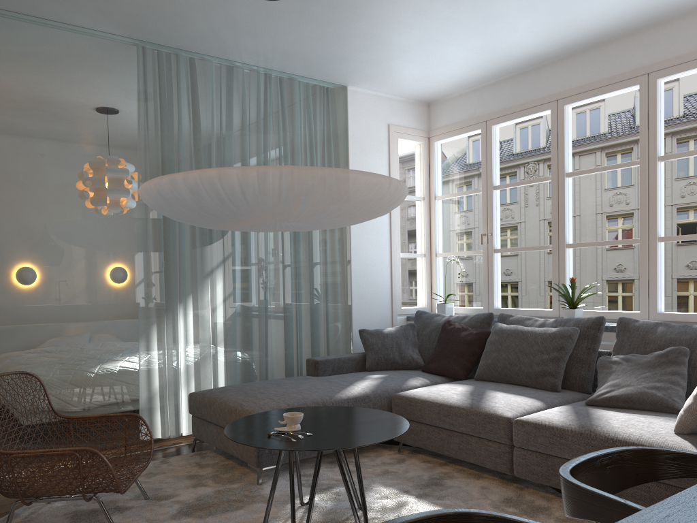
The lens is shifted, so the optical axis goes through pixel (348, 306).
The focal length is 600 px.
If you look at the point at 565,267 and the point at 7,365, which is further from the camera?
the point at 565,267

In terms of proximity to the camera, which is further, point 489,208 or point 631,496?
point 489,208

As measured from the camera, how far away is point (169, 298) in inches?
166

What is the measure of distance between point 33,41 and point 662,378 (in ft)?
13.5

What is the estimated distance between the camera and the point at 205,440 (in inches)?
154

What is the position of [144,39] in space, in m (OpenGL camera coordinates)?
(-1.37, 1.80, -4.04)

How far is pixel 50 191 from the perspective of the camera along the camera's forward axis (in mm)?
3740

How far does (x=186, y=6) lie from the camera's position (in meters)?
3.58

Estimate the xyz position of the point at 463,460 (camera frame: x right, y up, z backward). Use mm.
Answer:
(656, -870, -3421)

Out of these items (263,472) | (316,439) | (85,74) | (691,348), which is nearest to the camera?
(316,439)

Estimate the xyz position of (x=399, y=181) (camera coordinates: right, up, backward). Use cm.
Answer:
(26, 64, -306)

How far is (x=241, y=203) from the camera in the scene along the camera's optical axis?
280cm

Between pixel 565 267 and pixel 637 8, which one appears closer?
pixel 637 8

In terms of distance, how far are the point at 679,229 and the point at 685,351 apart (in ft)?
194

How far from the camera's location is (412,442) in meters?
3.75

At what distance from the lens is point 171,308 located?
4.22m

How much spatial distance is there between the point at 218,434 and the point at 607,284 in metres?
61.8

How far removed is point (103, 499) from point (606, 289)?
2463 inches

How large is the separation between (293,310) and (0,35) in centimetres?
261

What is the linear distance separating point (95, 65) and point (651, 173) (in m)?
3.71

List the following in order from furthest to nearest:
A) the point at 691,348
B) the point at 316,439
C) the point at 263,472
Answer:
the point at 263,472, the point at 691,348, the point at 316,439

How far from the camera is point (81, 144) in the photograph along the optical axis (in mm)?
3844

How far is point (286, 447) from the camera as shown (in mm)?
2407
